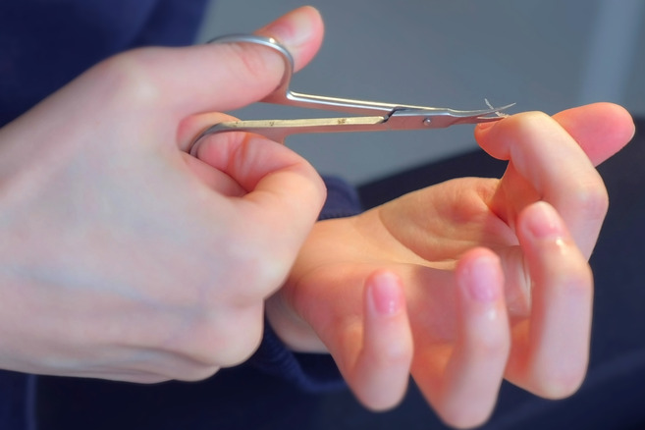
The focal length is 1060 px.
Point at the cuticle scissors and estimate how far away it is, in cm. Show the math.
Location: (346, 105)
Endpoints: (207, 129), (502, 117)
Apparent size = sqrt((502 - 207)**2 + (129 - 117)**2) = 295 px
True size ~ 8.3 cm
Depth = focal length * true size / apparent size = 1060 * 8.3 / 295 = 29.8 cm
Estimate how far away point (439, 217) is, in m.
0.327
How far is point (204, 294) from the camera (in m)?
0.265
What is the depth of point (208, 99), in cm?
25.9
